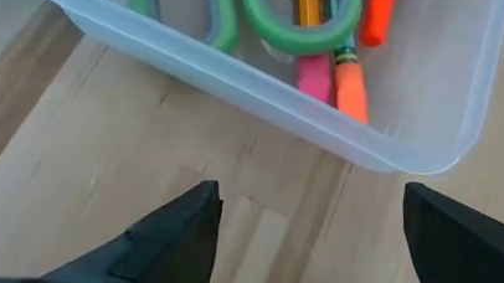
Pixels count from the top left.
[request] Going sideways, which direction moves the gripper away from the box at (404, 159): right or left?
[reply] Left.
[request] To steer the gripper away from the box at (404, 159), which vertical direction in the image is correct?
[reply] Down.
